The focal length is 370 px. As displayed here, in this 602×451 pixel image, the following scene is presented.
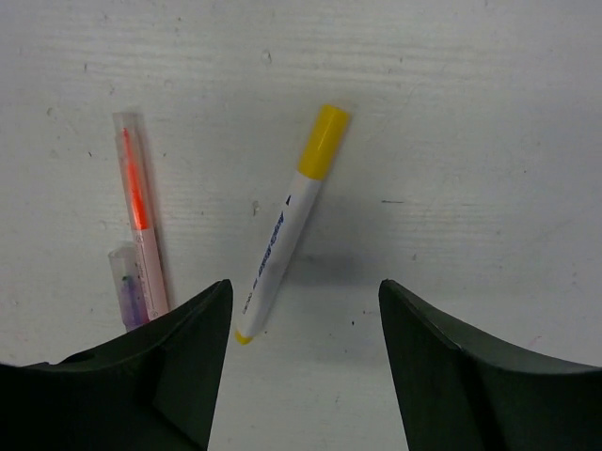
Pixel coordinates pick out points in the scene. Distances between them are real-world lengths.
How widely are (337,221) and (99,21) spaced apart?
132 mm

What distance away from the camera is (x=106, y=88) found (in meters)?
0.160

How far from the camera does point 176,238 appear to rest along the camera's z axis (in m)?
0.181

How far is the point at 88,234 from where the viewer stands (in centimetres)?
18.2

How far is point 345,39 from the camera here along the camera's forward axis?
14.9 centimetres

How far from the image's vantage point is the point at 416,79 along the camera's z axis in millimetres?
153

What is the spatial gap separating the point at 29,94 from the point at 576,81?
0.234 meters

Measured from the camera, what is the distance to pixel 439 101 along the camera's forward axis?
155 mm

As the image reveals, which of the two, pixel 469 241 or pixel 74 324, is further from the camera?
pixel 74 324

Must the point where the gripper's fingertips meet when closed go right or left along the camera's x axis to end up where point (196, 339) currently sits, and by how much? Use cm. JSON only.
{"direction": "left", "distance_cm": 2.9}

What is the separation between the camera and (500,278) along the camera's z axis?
17.9cm

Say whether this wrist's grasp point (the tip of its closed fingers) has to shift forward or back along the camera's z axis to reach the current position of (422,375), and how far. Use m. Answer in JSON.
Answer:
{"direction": "back", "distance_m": 0.054}

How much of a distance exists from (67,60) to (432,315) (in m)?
0.177

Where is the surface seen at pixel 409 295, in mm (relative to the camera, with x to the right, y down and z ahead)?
(35, 22, 127)

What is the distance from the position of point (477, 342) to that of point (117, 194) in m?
0.164

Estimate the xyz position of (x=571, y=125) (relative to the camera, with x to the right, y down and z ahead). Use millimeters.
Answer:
(112, -45, 156)

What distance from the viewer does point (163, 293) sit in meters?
0.189

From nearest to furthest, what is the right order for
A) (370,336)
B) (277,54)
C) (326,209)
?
(277,54), (326,209), (370,336)

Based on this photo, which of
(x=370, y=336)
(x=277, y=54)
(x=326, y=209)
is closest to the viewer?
(x=277, y=54)

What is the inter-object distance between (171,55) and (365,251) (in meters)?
0.121

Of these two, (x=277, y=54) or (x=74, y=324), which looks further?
(x=74, y=324)

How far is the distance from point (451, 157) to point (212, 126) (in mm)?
107

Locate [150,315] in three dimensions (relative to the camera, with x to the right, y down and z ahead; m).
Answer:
(-0.081, 0.043, 0.189)

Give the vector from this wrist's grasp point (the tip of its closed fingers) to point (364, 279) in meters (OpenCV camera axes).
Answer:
(0.029, 0.006, 0.034)

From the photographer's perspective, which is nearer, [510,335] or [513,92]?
[513,92]

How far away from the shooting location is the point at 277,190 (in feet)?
0.560

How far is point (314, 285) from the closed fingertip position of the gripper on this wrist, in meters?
0.037
